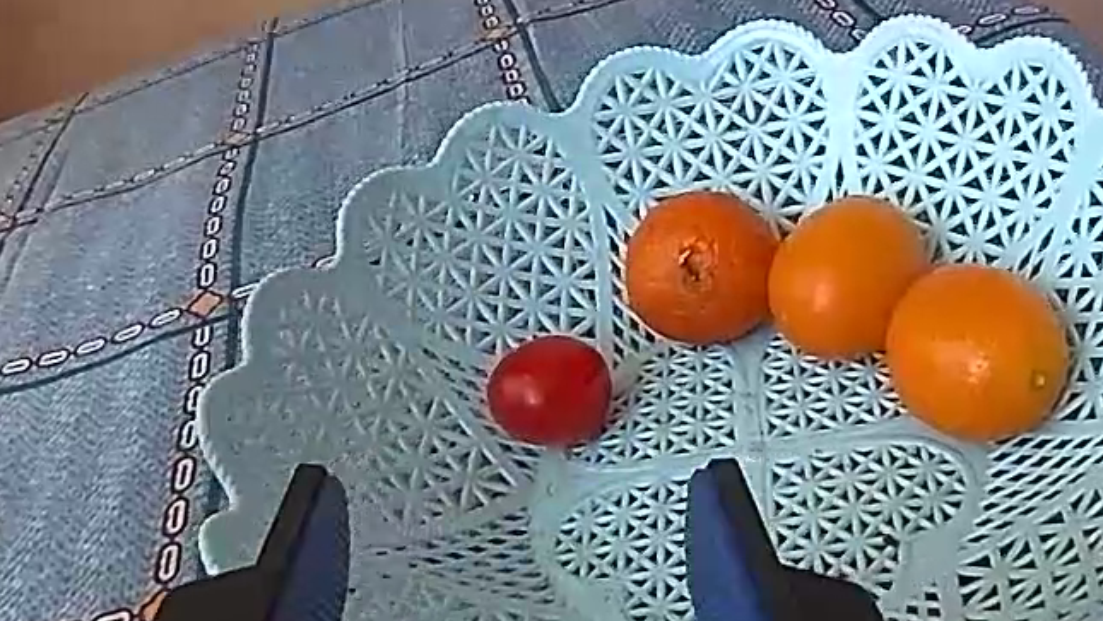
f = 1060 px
> What's the camera's distance to the red tomato at (549, 394) in centimeters?
23.9 centimetres
> How far should the jaws open to grab the red tomato at (549, 394) in centimeters?
2.9 centimetres
> Along the viewing direction, how far away is the small orange fruit at (977, 348) in centimeters?
19.3 centimetres
